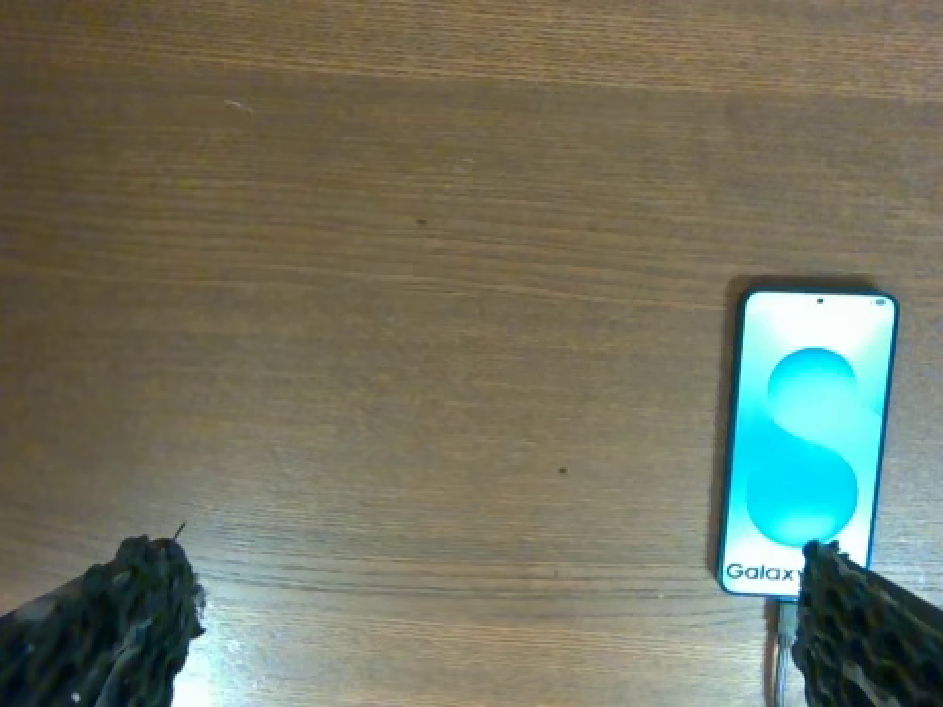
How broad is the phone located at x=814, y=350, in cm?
7.6 cm.
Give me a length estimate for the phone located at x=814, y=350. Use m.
0.156 m.
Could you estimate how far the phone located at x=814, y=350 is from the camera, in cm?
31.4 cm.
